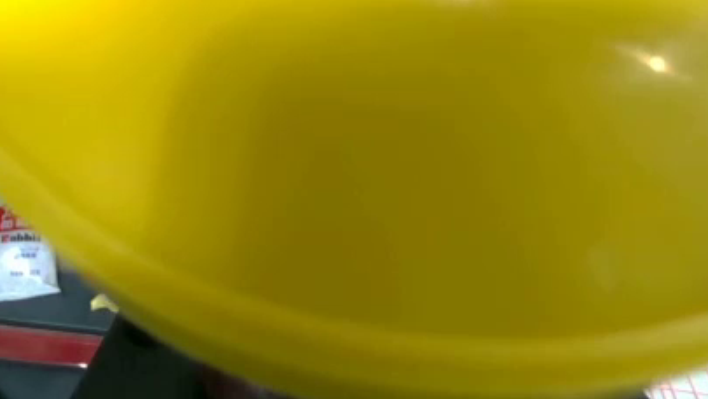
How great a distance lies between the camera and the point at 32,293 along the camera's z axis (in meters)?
0.588

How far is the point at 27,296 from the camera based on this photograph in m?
0.587

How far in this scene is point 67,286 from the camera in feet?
1.991

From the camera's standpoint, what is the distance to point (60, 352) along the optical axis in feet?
1.964

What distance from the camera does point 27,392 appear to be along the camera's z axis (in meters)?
0.904

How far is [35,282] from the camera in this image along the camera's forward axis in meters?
0.589
